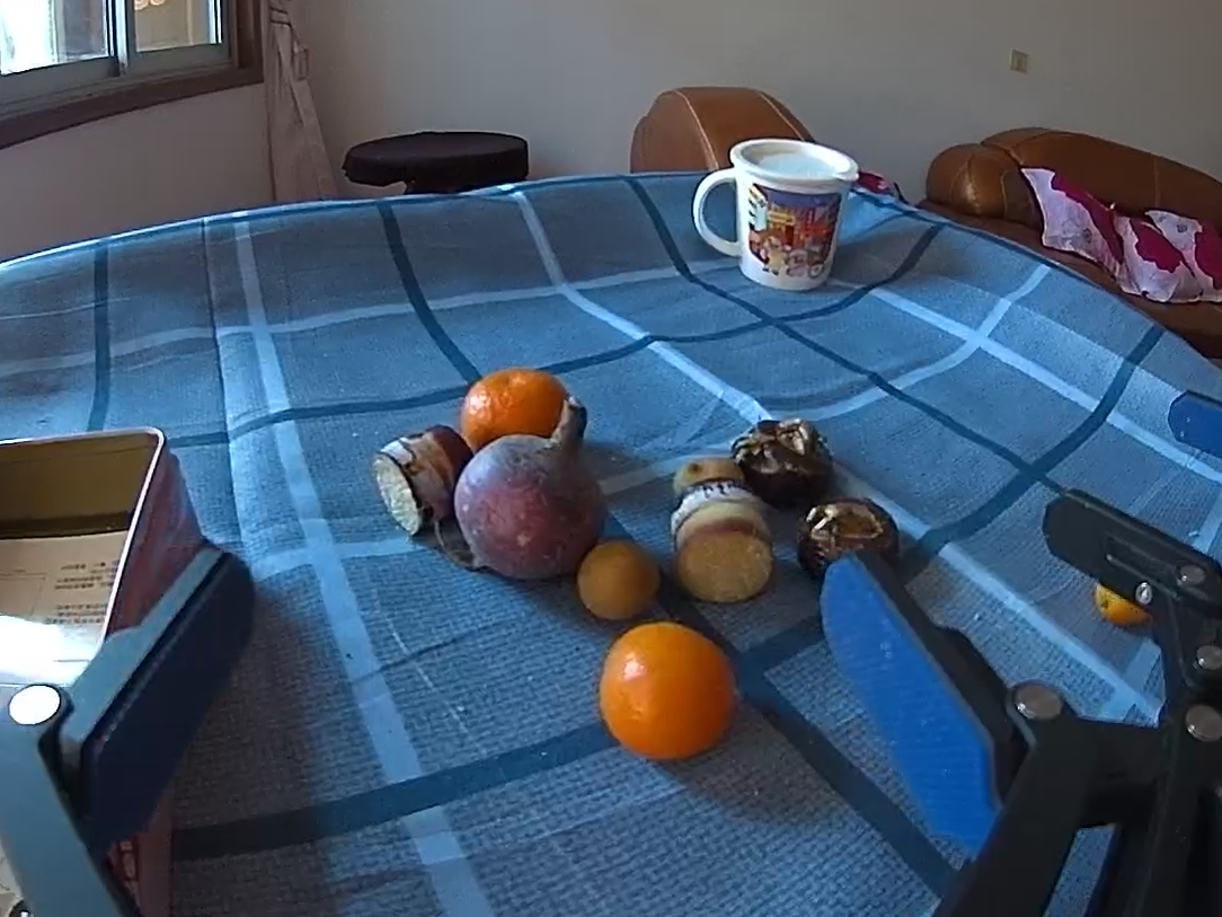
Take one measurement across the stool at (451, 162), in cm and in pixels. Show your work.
Physical size ≈ 58.5 cm
Endpoints: (344, 162), (528, 162)
Size in the image = 528 - 344 = 184 px
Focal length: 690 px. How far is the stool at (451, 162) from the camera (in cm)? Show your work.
Distance from the camera = focal length * physical size / size in the image = 690 * 58.5 / 184 = 219.4 cm
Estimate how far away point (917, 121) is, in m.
2.330
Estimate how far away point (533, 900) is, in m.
0.128
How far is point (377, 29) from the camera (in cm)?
235.4
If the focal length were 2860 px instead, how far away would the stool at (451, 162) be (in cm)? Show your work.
Distance from the camera = focal length * physical size / size in the image = 2860 * 58.5 / 184 = 909.3 cm
